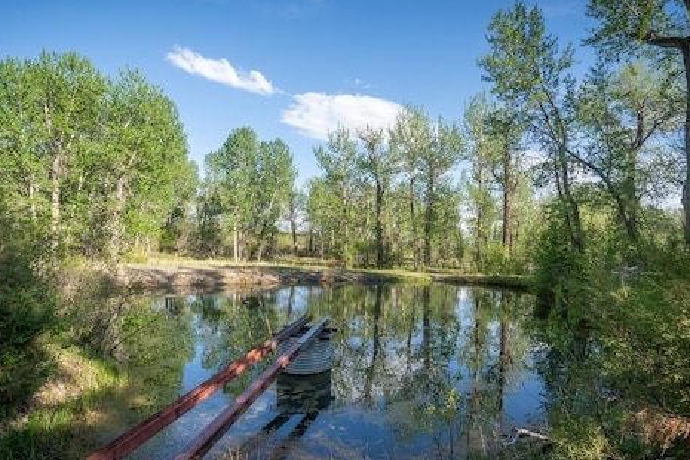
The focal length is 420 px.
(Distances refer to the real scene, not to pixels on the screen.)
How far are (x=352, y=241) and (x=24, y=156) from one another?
3994 centimetres

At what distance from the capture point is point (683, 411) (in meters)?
2.76

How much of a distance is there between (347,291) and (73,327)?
25052 millimetres

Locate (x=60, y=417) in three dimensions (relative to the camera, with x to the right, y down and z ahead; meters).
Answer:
(-5.01, 3.30, 6.94)

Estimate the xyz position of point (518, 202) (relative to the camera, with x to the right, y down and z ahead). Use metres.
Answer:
(24.41, -3.68, 61.08)

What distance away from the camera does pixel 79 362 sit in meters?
9.18

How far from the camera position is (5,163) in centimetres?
2062

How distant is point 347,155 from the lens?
56249mm

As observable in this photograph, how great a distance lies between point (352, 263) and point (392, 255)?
576cm

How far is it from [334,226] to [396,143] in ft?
47.1

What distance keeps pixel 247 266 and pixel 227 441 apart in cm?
3877

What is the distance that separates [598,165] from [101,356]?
18.8 m

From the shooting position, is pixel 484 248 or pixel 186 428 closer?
pixel 186 428

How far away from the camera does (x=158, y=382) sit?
33.2ft

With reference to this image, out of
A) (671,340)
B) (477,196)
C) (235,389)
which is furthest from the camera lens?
(477,196)

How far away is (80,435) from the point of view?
685 centimetres

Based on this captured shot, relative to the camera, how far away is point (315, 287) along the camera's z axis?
3747cm

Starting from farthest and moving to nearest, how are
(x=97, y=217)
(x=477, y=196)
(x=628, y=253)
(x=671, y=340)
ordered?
(x=477, y=196)
(x=97, y=217)
(x=628, y=253)
(x=671, y=340)

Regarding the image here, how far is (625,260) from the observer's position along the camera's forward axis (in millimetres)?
6260

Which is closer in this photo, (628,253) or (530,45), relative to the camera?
(628,253)

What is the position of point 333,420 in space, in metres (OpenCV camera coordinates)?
(-0.26, 4.00, 8.54)

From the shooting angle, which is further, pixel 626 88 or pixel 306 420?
pixel 626 88

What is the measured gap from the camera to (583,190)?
58.4ft
